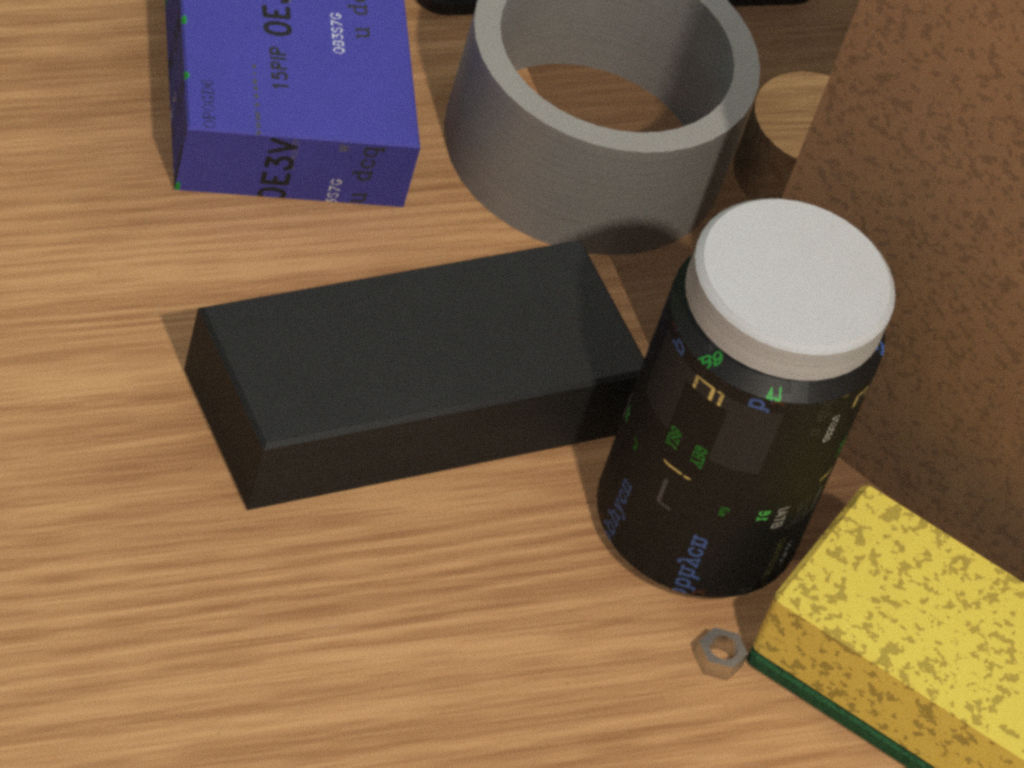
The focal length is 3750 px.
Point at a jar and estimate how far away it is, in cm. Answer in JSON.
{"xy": [745, 397], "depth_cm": 103.5}
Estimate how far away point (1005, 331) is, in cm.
108.1
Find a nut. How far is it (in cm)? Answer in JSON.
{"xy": [724, 644], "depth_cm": 109.5}
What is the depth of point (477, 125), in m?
1.178
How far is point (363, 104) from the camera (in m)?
1.169
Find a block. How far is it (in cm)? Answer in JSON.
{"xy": [412, 372], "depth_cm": 109.9}
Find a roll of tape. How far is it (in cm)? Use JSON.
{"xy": [584, 162], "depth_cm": 115.8}
